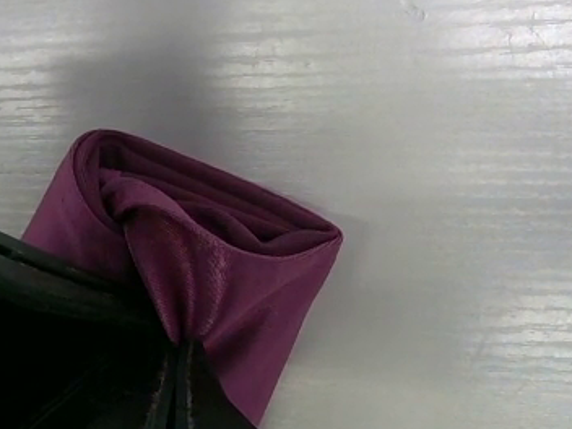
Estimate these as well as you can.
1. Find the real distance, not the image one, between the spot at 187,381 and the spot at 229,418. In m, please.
Straight line: 0.020 m.
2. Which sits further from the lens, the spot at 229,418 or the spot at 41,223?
I'd go with the spot at 41,223.
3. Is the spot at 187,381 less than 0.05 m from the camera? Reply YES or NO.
NO
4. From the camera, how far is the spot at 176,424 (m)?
The spot at 176,424 sits about 0.093 m away.
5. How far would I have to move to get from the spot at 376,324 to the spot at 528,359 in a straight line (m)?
Looks like 0.039 m.
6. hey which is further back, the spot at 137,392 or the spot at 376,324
My answer is the spot at 376,324.
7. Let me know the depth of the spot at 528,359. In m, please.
Its depth is about 0.168 m.
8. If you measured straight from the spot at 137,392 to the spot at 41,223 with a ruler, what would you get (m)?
That's roughly 0.065 m.
